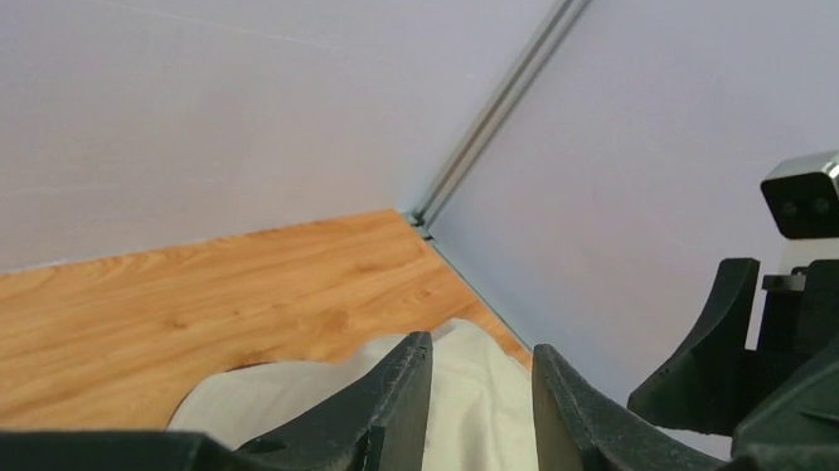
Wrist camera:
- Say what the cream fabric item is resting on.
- The cream fabric item is on a brown wood-grain surface.
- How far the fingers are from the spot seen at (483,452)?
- 93 millimeters
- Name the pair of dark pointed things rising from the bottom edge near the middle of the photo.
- Robot gripper fingers
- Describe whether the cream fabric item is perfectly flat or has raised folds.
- It has raised folds and isn't perfectly flat.
